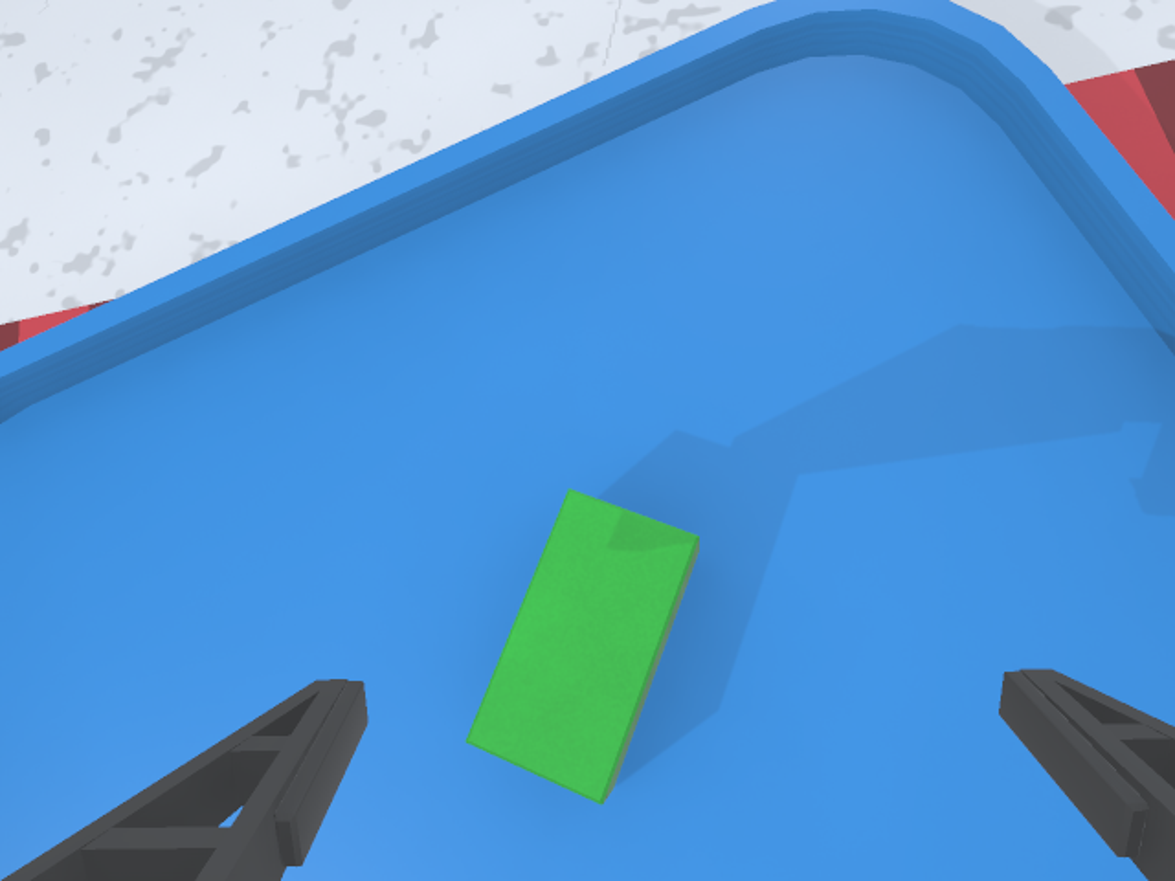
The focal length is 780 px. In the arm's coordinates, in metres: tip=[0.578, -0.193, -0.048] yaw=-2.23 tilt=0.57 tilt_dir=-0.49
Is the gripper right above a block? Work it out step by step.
Block: at (586, 645)
Going straight down, the gripper lands at: (684, 688)
Gap right in the image ≈ -0.016 m
Gap up in the image ≈ 0.008 m
Image right, in the arm's axes = (cos(yaw), sin(yaw)) = (cos(-2.23), sin(-2.23)) = (-0.612, -0.790)
Image up, in the arm's axes = (-sin(yaw), cos(yaw)) = (0.790, -0.612)
Move = gap right × image right + gap up × image up = -0.016 × (-0.612, -0.790) + 0.008 × (0.790, -0.612) = (0.016, 0.008) m
Target = tip + move = (0.578, -0.193) + (0.016, 0.008) = (0.594, -0.185) m
Length of the move = √(0.016² + 0.008²) = 0.018 m
Lined up (within 0.02 m)? 0.018 < 0.02, so yes
